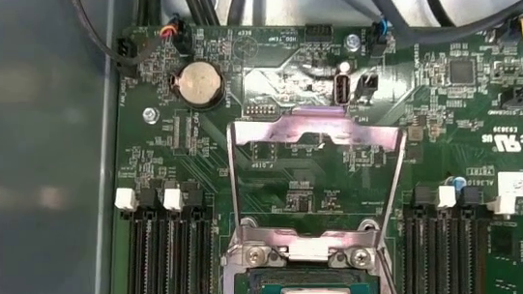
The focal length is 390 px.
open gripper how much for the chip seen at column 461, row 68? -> About 1.1 centimeters.
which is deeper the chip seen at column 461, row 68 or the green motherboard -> The chip.
